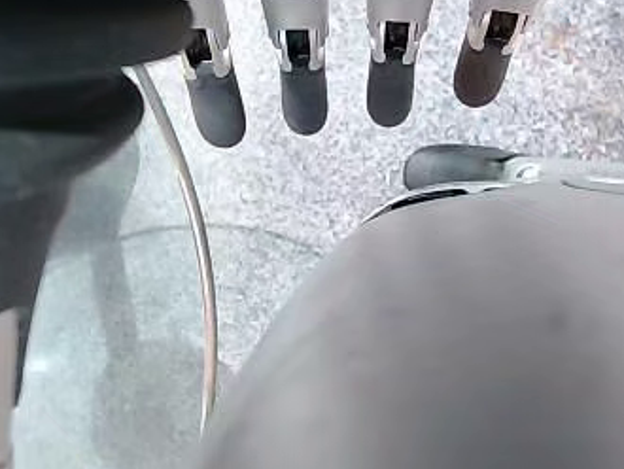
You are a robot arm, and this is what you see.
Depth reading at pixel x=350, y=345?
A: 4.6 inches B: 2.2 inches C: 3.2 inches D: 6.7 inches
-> A
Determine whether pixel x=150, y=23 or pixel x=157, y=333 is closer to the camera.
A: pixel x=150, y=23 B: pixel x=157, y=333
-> A
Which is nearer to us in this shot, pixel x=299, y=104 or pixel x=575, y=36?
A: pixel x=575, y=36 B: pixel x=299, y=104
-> B
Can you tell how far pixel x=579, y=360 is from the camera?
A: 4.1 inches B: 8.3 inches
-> A
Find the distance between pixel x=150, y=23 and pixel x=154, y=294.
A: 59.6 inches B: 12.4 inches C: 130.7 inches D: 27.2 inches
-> D
